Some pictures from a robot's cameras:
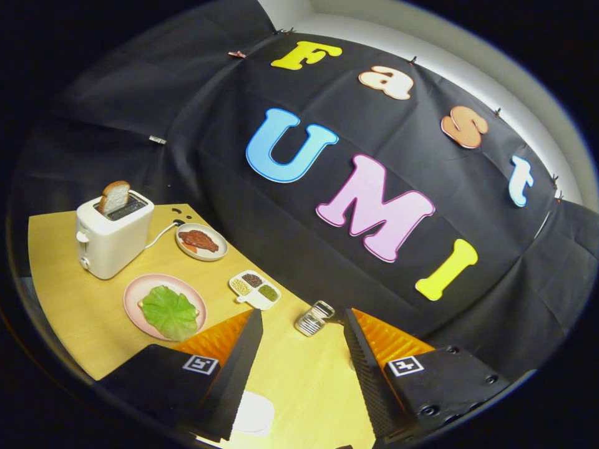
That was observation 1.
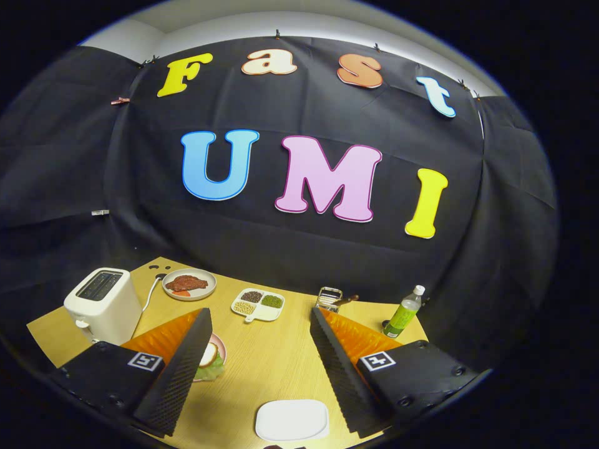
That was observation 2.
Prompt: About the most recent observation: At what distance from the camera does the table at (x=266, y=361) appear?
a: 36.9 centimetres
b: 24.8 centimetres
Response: a

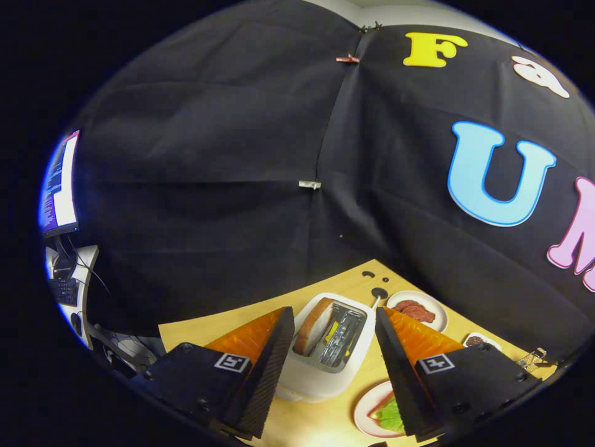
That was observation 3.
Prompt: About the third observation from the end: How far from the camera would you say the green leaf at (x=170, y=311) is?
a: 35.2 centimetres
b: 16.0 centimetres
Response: a

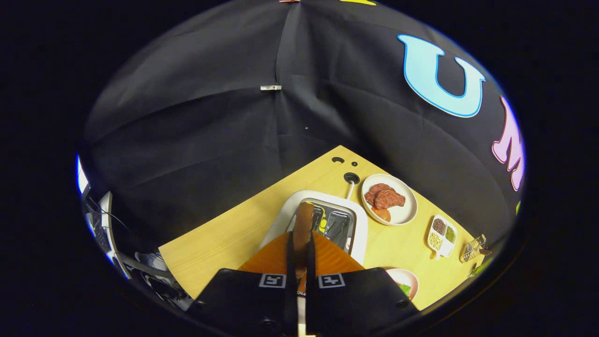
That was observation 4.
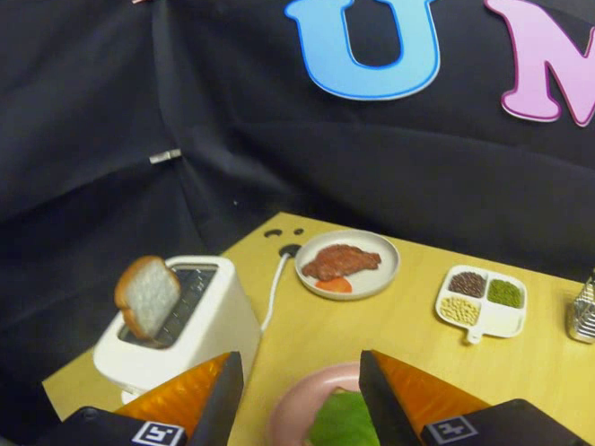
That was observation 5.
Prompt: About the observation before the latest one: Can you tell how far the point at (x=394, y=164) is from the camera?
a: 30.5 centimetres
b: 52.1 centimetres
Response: b

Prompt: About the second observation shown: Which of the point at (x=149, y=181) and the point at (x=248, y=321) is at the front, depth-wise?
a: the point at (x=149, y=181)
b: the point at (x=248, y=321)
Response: b

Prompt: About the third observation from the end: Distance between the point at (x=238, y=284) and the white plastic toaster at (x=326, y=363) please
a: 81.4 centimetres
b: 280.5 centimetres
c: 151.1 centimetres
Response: a

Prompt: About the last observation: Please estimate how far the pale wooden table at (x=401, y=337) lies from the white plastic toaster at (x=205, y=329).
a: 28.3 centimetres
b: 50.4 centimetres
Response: a

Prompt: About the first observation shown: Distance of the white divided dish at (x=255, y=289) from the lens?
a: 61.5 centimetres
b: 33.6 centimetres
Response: a

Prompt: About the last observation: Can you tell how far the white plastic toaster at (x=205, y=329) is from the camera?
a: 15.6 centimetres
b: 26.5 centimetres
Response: b

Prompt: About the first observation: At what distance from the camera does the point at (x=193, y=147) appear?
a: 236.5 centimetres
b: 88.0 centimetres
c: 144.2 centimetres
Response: b

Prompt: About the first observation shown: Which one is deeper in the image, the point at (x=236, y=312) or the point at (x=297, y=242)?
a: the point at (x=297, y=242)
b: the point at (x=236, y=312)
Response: a

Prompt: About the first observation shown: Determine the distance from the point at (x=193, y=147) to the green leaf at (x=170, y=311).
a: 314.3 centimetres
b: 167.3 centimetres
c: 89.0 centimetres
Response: c

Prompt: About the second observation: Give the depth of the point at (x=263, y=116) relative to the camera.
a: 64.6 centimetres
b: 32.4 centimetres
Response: a

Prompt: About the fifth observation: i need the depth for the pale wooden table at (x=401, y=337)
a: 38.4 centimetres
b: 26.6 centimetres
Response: a

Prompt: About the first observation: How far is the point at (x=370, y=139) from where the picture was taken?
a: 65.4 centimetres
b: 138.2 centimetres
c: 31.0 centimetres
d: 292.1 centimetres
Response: a

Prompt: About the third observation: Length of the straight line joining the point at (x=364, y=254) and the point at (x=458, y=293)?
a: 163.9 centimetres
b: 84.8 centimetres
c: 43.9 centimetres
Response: c

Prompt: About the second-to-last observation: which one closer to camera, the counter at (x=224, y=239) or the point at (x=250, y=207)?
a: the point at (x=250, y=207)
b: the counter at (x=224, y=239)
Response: b

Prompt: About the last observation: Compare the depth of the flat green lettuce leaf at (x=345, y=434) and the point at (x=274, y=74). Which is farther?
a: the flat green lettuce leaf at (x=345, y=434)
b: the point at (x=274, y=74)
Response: b

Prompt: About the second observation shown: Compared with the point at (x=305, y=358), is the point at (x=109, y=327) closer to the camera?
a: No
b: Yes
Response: b

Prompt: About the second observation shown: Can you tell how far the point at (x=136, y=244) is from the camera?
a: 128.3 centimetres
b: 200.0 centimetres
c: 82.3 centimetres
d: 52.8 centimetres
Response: c

